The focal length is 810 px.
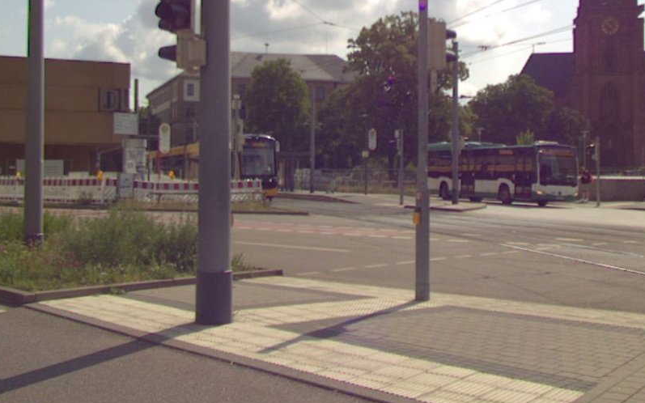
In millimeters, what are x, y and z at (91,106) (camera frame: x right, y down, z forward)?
(-13296, -5346, 46570)

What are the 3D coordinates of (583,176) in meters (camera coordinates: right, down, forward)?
(14.71, -1.37, 45.16)

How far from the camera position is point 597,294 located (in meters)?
9.80

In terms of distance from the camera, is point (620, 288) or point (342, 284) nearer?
point (620, 288)

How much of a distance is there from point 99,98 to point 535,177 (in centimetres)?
2503

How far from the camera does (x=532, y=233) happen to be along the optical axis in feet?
68.0

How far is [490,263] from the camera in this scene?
13.4 metres

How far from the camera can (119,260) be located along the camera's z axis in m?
10.8

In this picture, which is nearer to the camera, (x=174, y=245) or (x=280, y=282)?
(x=280, y=282)

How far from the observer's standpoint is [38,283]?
9777 mm

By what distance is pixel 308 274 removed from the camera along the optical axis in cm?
1228

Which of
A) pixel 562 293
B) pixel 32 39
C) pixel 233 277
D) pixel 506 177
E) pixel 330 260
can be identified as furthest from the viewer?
pixel 506 177

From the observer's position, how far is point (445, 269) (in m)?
12.6

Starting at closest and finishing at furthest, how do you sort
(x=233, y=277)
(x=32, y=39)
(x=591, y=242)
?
(x=233, y=277) → (x=32, y=39) → (x=591, y=242)

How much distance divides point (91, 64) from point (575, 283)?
40.2 metres

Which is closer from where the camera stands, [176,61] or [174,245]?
[176,61]

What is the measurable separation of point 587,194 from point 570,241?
28.7m

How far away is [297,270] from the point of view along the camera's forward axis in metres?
12.8

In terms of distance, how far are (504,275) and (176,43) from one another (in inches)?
254

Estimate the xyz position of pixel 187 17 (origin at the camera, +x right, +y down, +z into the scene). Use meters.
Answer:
(-1.21, -1.60, 7.16)

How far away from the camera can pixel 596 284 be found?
420 inches

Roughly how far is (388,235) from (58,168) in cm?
3154

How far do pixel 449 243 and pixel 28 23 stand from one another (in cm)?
948
